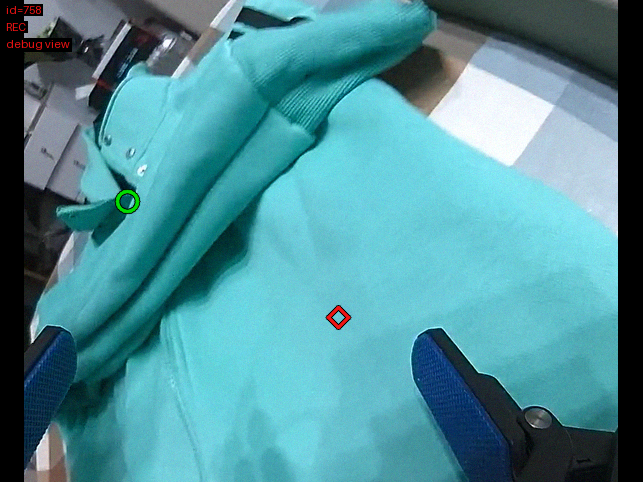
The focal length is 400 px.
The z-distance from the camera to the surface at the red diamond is 18.2 cm.
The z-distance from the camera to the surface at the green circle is 40.8 cm.
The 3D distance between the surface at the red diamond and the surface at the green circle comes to 32.5 cm.
